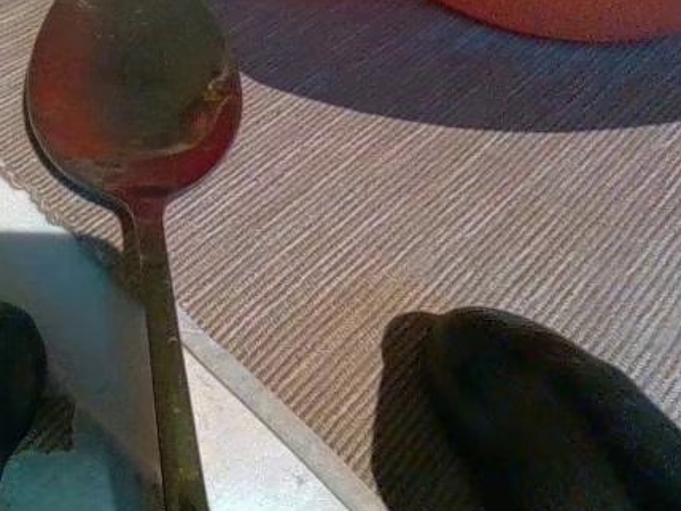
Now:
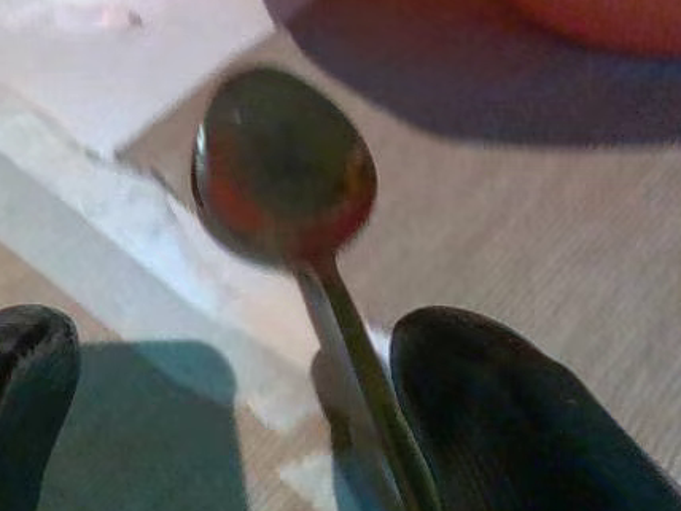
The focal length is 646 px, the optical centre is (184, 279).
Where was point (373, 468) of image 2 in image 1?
[91, 471]
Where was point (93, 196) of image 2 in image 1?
out of view
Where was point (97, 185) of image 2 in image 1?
out of view
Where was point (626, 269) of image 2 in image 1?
[421, 260]
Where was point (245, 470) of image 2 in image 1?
out of view
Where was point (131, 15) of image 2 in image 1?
out of view
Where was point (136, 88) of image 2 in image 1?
out of view
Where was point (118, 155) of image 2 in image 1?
out of view
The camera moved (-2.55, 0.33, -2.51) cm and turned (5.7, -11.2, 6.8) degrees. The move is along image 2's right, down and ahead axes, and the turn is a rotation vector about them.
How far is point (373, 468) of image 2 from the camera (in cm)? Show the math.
In image 1: (91, 471)
Lens distortion: small
With the camera's turn undone = (91, 471) rotated by (-5.7, 11.2, -6.8) degrees = (245, 545)
Disparity in x = 245 - 373 = -128 px
Pixels from centre = 245 - 184 = 61 px
Depth = (focal length * move right - pixels from centre * move ahead) / disparity = (646 * (-2.55) - 61 * (-2.51)) / (-128) = (-1647.3 - (-153.11)) / (-128) = -1494.19 / (-128) = 11.7 cm
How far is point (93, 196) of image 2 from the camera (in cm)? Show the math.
In image 1: out of view, so can't triangulate
Depth ≈ 17.6 cm
